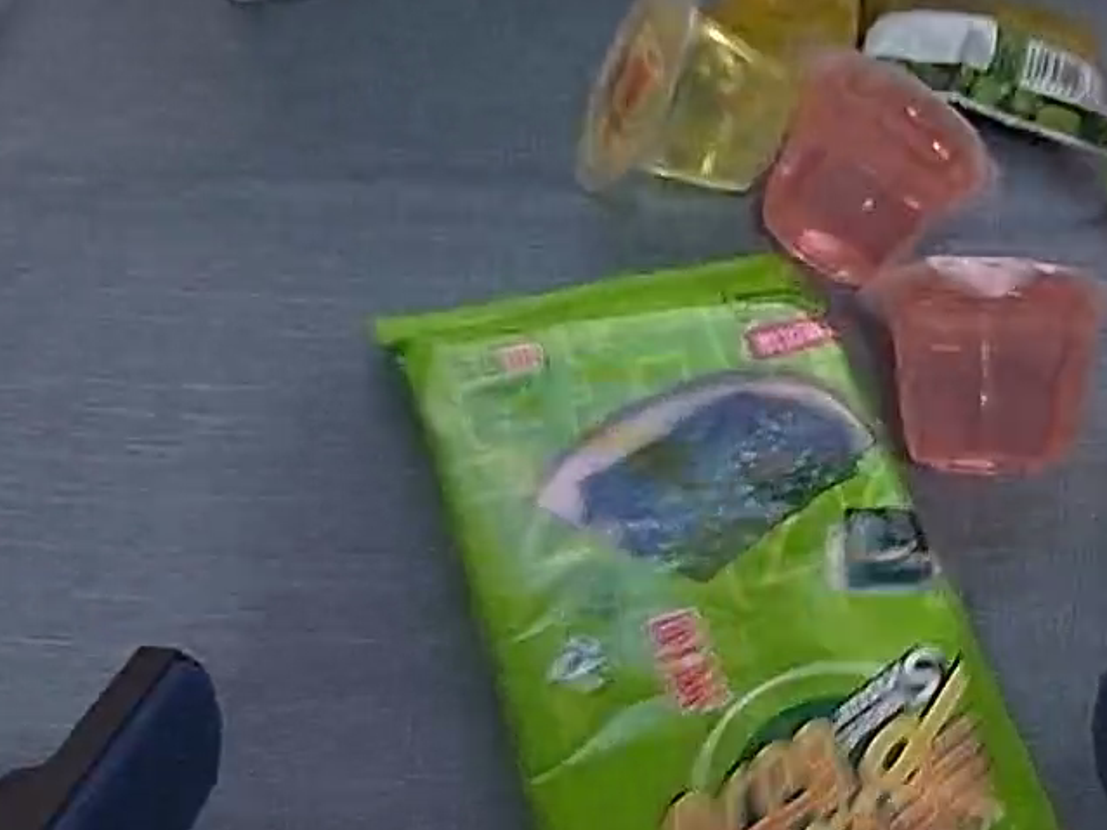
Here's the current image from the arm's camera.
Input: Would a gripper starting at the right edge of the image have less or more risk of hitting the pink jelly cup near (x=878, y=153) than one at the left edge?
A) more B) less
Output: A)
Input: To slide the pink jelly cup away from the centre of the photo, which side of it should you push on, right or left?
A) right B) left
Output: B)
